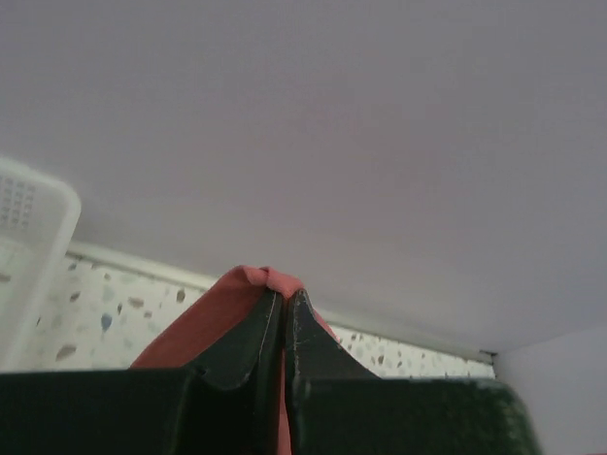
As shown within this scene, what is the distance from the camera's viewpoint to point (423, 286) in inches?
24.14

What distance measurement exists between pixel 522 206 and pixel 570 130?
113 mm

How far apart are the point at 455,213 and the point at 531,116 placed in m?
0.15

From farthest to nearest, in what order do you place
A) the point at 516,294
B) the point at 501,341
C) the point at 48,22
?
the point at 501,341 > the point at 516,294 > the point at 48,22

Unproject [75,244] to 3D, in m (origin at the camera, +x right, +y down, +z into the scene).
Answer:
(-0.306, 0.023, 0.505)

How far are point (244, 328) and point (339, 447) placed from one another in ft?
0.23

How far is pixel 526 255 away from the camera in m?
0.53

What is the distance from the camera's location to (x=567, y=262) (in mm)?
542

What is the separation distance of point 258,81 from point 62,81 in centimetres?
16.7

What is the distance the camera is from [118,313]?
1.602 ft

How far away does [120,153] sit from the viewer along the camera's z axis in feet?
1.27

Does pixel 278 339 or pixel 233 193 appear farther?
pixel 233 193

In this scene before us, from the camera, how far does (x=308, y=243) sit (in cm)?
51.5

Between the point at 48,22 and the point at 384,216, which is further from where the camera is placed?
the point at 384,216

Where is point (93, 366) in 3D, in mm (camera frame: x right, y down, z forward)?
(-248, 164, 444)

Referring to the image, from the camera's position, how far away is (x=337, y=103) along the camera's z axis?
33.1 centimetres

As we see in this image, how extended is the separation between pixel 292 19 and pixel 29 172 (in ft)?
1.08

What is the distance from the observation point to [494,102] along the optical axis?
32.4 cm

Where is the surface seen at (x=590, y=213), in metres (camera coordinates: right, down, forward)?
(0.345, -0.016, 0.448)

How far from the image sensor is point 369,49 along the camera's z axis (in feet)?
0.95

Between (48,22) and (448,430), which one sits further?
(48,22)

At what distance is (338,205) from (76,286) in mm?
346

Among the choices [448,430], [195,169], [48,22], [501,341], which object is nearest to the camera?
[448,430]
